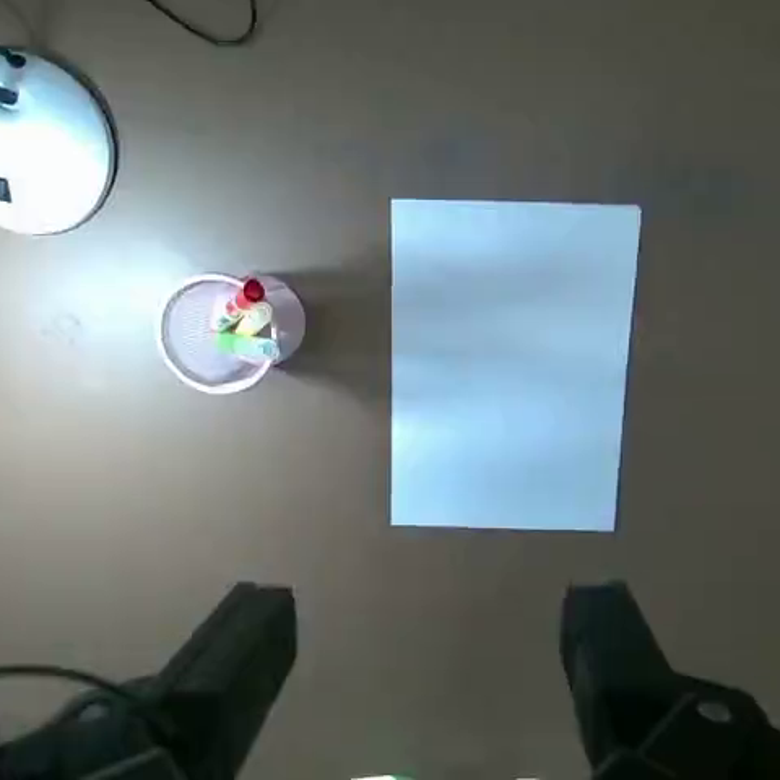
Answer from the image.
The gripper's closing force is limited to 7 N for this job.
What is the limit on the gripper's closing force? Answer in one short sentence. The closing force is limited to 7 N.
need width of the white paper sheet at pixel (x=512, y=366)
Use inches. 8.3
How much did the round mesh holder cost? The photo can't show what the holder cost, so I can't tell.
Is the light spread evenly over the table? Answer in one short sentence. No, the left side is brightly lit while the right side is dimmer.
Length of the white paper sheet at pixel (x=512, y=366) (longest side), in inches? 11.7
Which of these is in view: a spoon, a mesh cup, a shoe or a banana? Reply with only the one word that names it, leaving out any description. Cup
